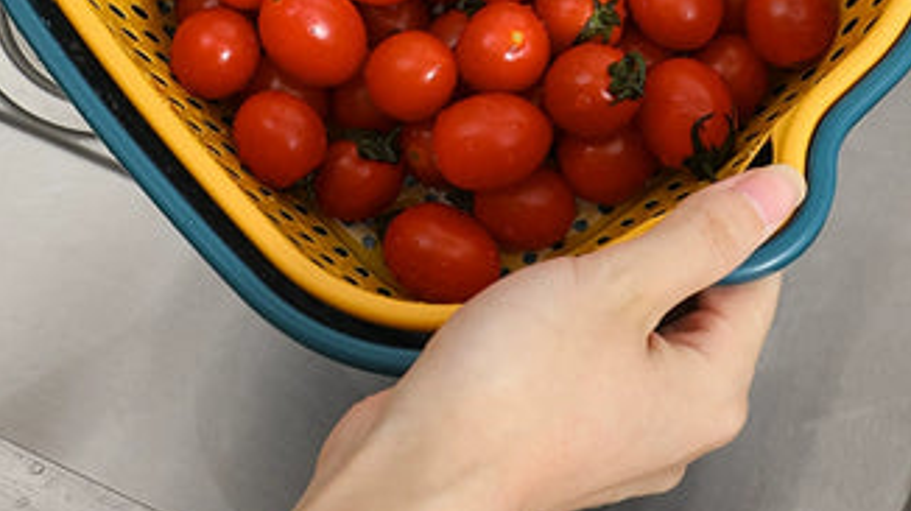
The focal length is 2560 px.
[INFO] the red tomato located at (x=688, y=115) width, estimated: 0.024 m
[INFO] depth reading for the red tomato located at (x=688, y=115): 0.645 m
